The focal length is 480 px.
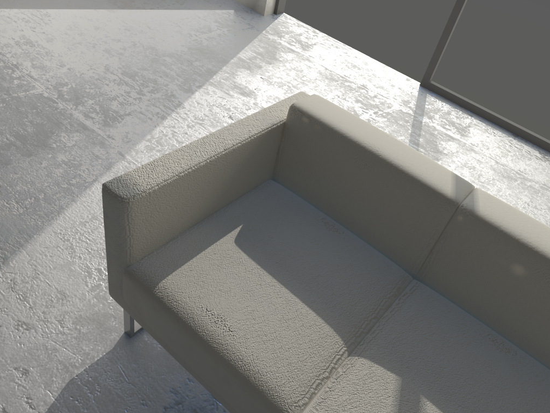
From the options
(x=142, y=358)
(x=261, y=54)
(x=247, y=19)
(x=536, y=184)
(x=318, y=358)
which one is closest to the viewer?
(x=318, y=358)

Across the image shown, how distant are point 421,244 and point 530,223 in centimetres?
28

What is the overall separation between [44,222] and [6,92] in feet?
3.01

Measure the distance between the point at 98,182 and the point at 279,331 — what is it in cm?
116

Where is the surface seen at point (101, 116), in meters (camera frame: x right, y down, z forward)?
(-0.83, -0.43, 2.31)

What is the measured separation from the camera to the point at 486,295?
1.29 m

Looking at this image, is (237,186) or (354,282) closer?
(354,282)

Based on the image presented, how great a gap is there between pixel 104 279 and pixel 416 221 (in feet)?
3.42

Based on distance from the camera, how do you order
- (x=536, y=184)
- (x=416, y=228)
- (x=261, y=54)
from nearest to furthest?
(x=416, y=228), (x=536, y=184), (x=261, y=54)

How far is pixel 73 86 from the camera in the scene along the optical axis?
2450 mm

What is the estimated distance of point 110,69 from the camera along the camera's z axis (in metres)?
2.63

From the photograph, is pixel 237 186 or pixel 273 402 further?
pixel 237 186

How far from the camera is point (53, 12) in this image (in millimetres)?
2990

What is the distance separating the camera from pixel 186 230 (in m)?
1.39

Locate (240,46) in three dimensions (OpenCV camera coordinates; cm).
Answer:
(-22, -104, 314)

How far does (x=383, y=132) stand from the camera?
1.43 m

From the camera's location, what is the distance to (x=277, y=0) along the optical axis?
3582 mm

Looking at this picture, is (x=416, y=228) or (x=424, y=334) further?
(x=416, y=228)

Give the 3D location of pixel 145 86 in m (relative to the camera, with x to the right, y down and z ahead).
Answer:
(-0.69, -0.64, 2.57)

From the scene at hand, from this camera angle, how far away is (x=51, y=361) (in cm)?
141

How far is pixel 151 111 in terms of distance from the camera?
2.42 metres

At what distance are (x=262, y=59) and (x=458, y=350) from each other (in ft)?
7.60

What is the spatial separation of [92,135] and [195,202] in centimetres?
110
